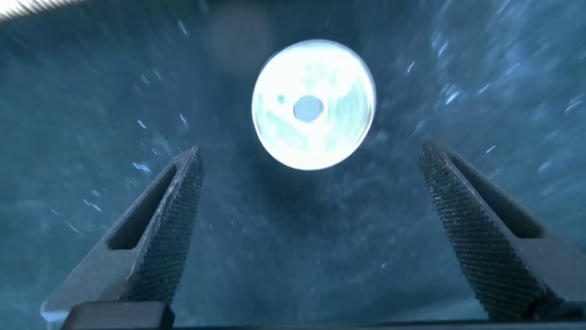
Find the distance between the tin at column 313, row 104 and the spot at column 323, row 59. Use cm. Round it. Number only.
2
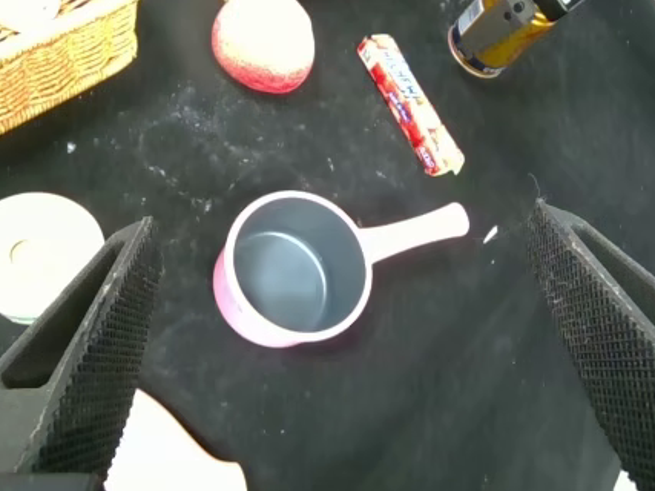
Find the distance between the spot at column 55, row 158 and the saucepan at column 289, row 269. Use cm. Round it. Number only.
16
